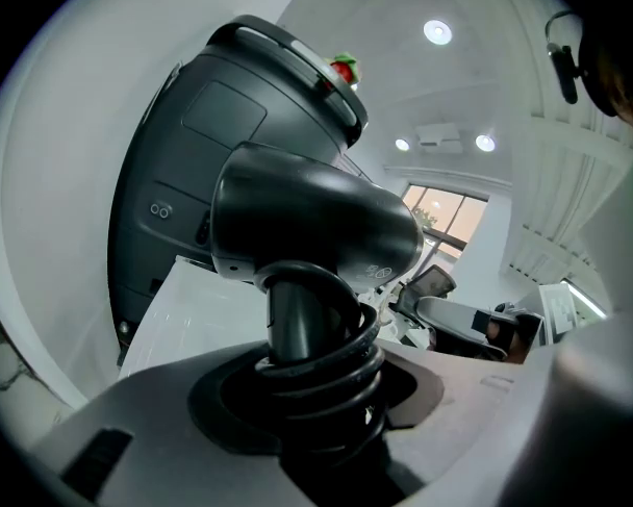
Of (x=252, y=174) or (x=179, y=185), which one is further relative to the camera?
(x=179, y=185)

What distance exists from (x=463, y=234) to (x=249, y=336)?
19.976 feet

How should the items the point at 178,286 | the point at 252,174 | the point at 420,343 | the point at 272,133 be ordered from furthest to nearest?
the point at 420,343 > the point at 272,133 > the point at 178,286 > the point at 252,174

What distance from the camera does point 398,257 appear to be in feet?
0.369

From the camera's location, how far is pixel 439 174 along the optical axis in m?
4.293

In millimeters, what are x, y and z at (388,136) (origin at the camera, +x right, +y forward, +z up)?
(2605, 4661, 4266)

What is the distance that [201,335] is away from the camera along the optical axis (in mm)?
180

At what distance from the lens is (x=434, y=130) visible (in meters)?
3.270

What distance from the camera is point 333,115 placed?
354mm

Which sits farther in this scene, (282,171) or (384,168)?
(384,168)

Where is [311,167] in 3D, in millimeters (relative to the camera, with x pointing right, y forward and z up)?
(-3, 96, 57)

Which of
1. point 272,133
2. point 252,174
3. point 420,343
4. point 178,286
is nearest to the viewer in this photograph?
point 252,174

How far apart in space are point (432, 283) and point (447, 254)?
14.152ft

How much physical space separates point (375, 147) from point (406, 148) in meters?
1.264

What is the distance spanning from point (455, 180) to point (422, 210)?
1668 millimetres

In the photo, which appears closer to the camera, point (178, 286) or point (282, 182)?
point (282, 182)

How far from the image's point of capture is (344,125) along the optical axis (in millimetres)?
387

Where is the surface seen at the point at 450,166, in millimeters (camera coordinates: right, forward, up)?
(4322, 3789, 2884)

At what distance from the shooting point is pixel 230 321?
0.777 feet

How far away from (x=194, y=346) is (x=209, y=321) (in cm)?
5.3

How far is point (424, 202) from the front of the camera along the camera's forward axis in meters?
5.323

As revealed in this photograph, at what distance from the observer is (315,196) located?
0.298 ft

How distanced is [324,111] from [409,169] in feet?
21.633
